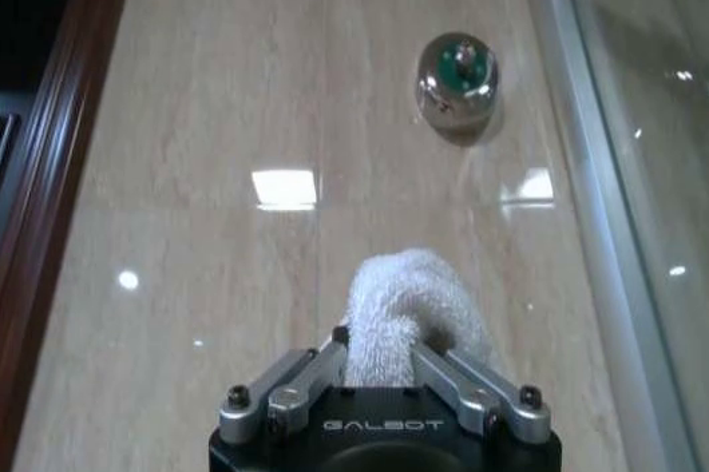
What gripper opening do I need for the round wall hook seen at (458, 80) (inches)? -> about 3.4 inches
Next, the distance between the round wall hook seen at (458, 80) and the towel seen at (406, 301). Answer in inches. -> about 12.8 inches
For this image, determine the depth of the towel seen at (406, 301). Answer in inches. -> about 7.0 inches
